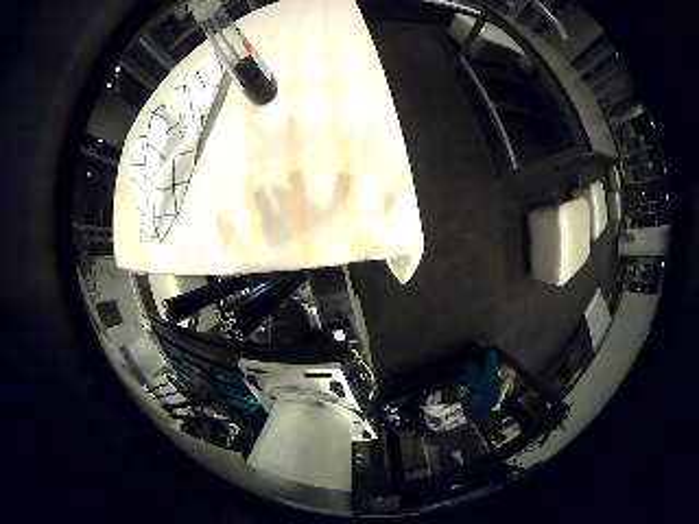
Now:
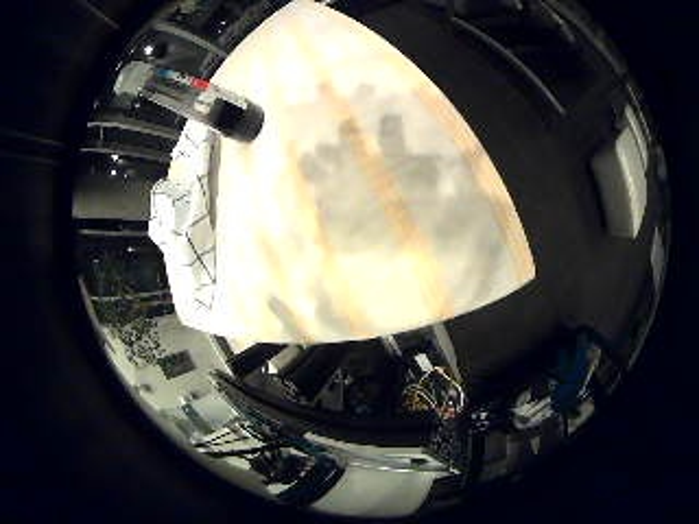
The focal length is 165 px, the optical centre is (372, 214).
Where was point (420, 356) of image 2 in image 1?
[337, 331]
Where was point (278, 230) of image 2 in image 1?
[263, 176]
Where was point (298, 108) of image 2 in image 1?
[306, 96]
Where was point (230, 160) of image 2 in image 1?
[233, 112]
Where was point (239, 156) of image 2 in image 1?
[245, 112]
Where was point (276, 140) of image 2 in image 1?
[282, 113]
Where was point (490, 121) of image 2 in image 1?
[448, 154]
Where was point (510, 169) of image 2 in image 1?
[449, 197]
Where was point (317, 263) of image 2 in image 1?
[288, 205]
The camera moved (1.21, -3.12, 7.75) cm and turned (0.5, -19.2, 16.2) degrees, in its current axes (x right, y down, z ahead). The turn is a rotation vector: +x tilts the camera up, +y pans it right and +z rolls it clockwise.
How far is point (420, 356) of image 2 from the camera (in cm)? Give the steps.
In image 1: (337, 331)
Lens distortion: too large to triangulate
Estimated depth ~ 38.1 cm
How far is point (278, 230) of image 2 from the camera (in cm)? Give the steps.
In image 1: (263, 176)
Lens distortion: too large to triangulate
Estimated depth ~ 15.0 cm
